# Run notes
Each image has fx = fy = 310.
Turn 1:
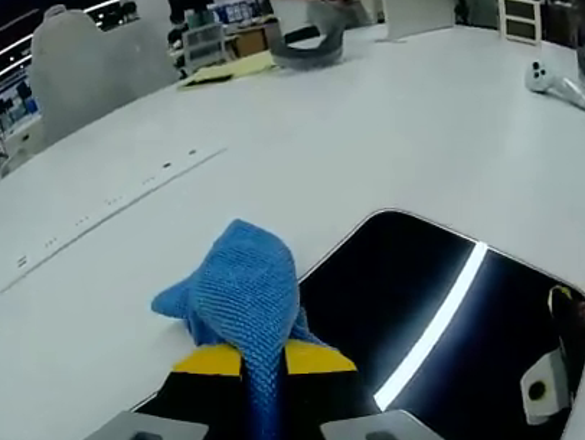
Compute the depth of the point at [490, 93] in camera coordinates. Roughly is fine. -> 0.35 m.
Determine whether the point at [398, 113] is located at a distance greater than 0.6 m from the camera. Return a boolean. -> False
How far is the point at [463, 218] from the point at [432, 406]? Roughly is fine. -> 0.13 m.
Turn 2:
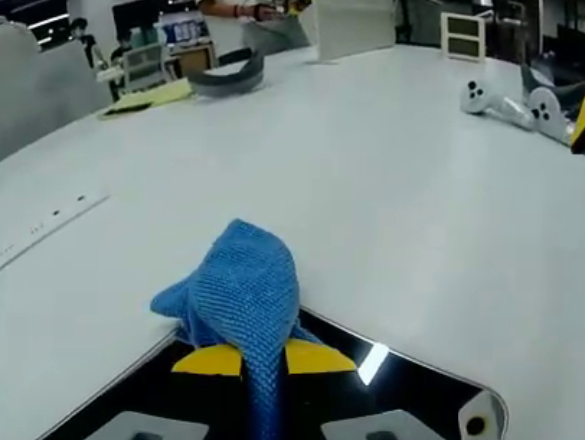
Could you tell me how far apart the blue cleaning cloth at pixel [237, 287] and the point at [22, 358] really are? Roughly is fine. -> 0.16 m.
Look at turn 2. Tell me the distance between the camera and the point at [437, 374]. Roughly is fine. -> 0.11 m.
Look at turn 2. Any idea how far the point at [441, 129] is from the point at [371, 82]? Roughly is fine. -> 0.28 m.
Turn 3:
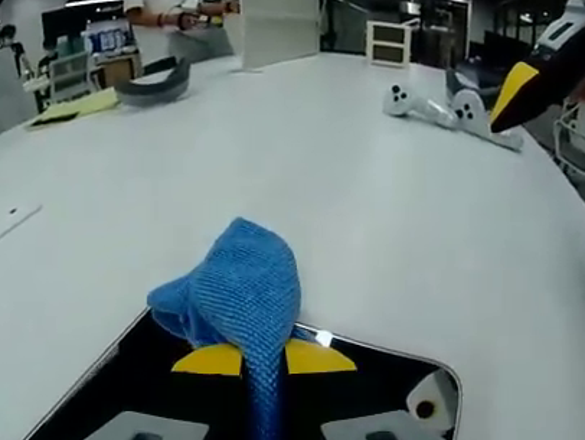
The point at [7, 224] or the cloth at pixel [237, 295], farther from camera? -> The point at [7, 224].
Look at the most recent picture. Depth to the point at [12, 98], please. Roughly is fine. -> 0.55 m.
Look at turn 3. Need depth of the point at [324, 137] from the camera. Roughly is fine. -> 0.36 m.
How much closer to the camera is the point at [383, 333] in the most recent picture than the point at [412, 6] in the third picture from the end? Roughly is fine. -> 0.68 m.
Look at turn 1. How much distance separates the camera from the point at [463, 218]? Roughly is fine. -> 0.18 m.
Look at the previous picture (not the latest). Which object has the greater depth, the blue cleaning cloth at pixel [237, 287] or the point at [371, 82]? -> The point at [371, 82].
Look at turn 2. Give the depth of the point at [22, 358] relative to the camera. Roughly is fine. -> 0.12 m.
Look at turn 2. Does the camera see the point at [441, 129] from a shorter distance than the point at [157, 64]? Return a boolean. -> True
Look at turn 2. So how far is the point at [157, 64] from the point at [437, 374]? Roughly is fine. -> 3.38 m.
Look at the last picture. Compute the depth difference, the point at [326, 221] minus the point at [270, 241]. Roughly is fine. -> 0.08 m.
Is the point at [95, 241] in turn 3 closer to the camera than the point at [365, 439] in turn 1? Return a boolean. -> False
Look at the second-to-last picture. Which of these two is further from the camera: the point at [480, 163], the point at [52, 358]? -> The point at [480, 163].
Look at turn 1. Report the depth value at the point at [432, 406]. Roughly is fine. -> 0.10 m.
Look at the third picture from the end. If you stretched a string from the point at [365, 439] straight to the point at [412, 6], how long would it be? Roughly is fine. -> 1.18 m.
